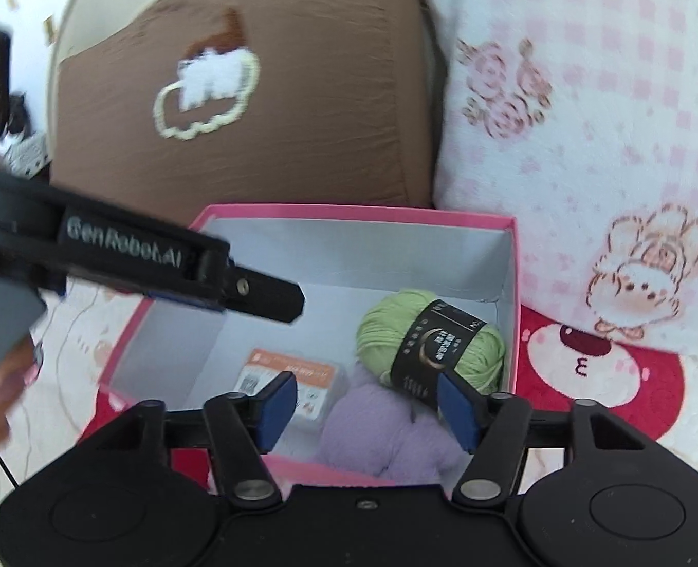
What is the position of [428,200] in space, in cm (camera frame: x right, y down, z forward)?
(7.3, -7.7, 34.1)

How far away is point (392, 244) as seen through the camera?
1.050 feet

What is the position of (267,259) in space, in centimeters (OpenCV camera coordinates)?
(-8.3, -2.5, 38.4)

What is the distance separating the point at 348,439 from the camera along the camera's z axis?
255 mm

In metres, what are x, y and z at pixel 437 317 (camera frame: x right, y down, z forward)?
(0.061, 0.023, 0.259)

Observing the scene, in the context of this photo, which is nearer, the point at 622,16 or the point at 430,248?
the point at 622,16

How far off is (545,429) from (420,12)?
316mm

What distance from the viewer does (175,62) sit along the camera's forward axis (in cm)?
32.0

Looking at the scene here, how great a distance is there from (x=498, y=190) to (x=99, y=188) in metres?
0.473

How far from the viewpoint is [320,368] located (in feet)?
0.973

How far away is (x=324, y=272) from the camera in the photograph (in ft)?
1.235

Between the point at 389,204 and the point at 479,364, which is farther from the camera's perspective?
the point at 389,204

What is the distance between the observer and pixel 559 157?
0.227 metres

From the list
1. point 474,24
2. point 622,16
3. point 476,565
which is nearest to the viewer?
point 476,565

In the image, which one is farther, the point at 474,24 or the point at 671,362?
the point at 671,362

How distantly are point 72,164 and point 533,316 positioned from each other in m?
0.627

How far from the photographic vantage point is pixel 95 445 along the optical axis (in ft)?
0.213

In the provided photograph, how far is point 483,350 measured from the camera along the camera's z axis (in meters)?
0.238

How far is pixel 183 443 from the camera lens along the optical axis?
0.084m

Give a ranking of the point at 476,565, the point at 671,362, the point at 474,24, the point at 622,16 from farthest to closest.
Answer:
the point at 671,362
the point at 474,24
the point at 622,16
the point at 476,565

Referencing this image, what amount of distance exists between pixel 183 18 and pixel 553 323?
1.610 feet

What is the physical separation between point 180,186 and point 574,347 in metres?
0.412

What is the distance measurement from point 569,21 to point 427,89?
0.141m
